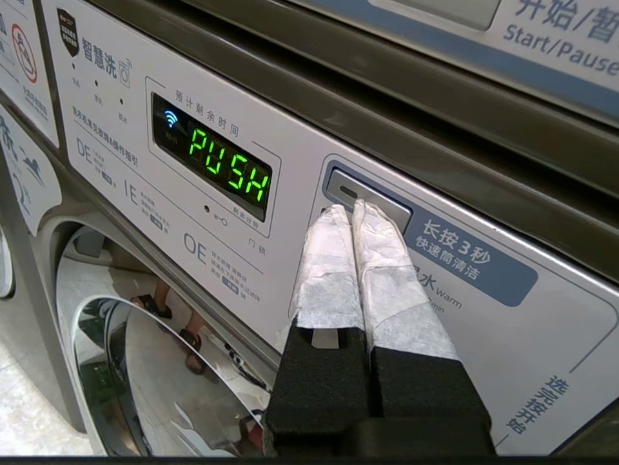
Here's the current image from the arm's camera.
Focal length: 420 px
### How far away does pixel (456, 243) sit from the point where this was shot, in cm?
12.0 centimeters

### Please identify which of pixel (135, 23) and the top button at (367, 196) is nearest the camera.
The top button at (367, 196)

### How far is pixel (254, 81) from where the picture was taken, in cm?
13.7 centimeters

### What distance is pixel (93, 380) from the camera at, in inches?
23.3 inches

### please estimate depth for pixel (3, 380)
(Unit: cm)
117.3 centimeters

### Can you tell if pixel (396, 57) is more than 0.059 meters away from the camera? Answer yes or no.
Yes

